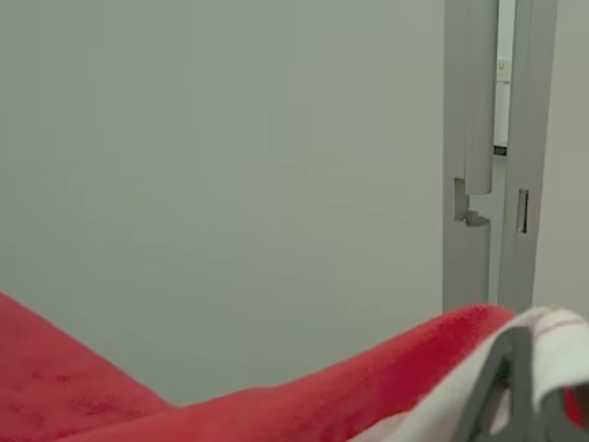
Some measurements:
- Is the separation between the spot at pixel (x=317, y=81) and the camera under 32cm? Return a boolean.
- false
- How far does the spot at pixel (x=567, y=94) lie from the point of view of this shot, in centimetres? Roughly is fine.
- 46cm
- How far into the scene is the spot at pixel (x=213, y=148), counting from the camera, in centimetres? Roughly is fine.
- 66cm
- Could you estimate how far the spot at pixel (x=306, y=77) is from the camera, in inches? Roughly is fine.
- 23in
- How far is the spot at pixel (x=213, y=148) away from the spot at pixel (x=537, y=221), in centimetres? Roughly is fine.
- 30cm
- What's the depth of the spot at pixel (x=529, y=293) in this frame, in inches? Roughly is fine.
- 21in
